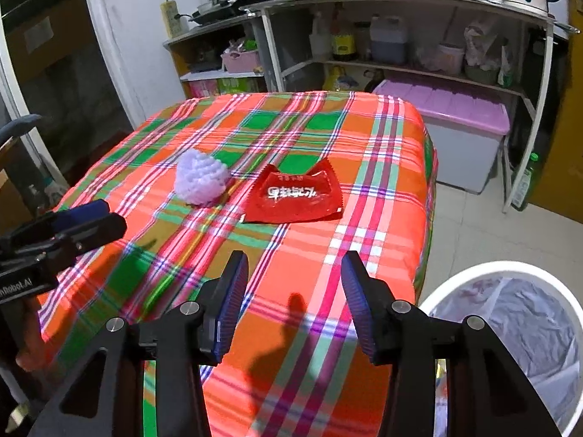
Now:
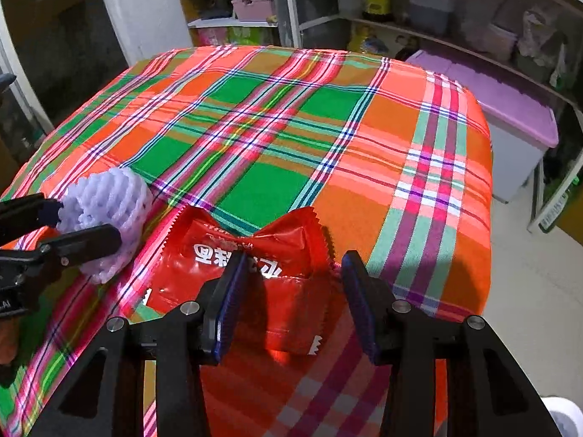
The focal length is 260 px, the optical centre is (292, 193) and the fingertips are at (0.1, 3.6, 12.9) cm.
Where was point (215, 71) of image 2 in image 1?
[240, 112]
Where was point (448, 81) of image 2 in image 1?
[393, 98]
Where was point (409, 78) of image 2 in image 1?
[367, 102]
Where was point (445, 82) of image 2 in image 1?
[391, 99]
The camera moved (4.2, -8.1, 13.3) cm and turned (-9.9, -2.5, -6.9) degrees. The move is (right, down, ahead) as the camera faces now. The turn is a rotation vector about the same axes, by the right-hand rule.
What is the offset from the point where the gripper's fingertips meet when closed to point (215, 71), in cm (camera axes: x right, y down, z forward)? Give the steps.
In image 1: (240, 112)
Lens distortion: too large to triangulate
Estimated depth: about 28.2 cm
Right of the camera: about -9.5 cm
Down from the camera: about -15.0 cm
From the fingertips = (right, down, depth) - fingertips = (-9.5, -15.0, 28.2) - (0.1, 3.6, 12.9) = (-9.6, -18.6, 15.3) cm
Would closing now pinch that exact spot? no
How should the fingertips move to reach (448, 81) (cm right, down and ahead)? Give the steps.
In image 1: (393, 98)
Lens distortion: too large to triangulate
Estimated depth: about 21.6 cm
Right of the camera: about 16.3 cm
Down from the camera: about -11.8 cm
From the fingertips = (right, down, depth) - fingertips = (16.3, -11.8, 21.6) - (0.1, 3.6, 12.9) = (16.2, -15.4, 8.7) cm
Would closing now pinch that exact spot? no
